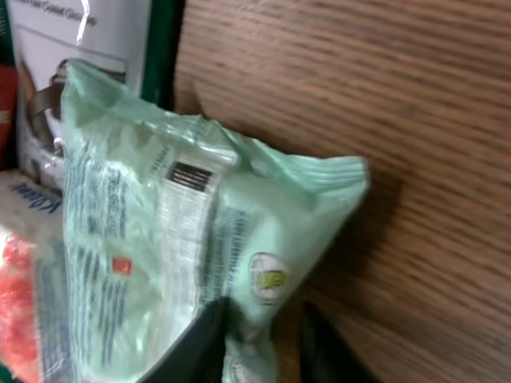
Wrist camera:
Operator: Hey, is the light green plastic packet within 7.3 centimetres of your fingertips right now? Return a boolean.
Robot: true
